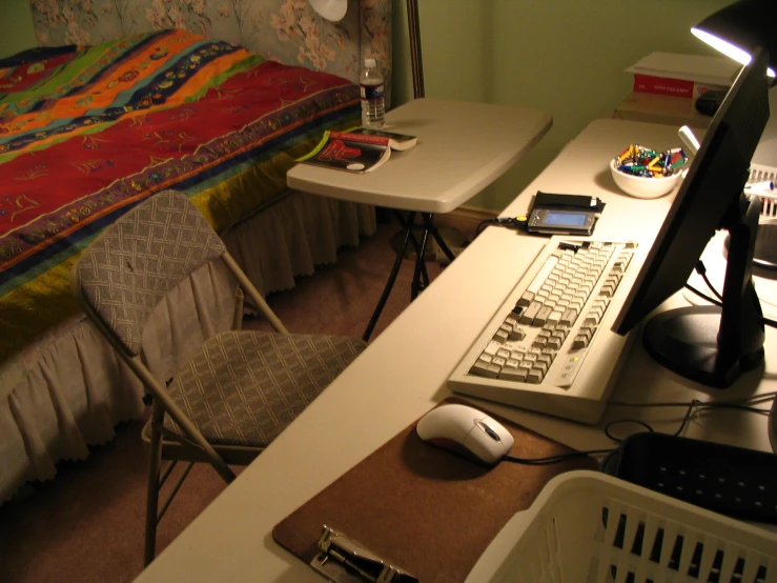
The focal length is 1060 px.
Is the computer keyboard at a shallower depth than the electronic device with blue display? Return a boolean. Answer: True
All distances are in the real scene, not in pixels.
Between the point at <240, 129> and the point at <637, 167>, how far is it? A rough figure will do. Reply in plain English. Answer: roughly 1.2 m
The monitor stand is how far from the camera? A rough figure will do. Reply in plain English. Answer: I'd say 1.5 m.
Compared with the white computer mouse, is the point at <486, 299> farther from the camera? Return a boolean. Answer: True
